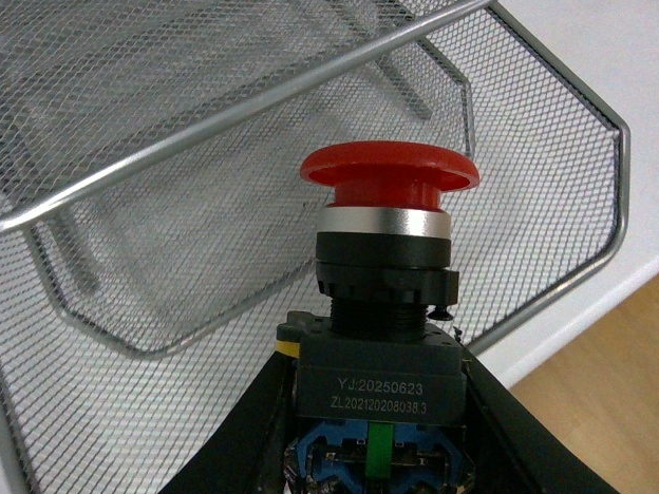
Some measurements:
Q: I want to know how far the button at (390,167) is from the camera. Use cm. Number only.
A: 8.1
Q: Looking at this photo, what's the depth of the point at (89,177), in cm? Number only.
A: 12.4
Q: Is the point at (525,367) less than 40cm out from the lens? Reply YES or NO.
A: YES
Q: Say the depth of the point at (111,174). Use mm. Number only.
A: 127
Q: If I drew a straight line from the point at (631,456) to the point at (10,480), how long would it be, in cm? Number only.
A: 120.3
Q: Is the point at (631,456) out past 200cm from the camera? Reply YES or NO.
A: NO
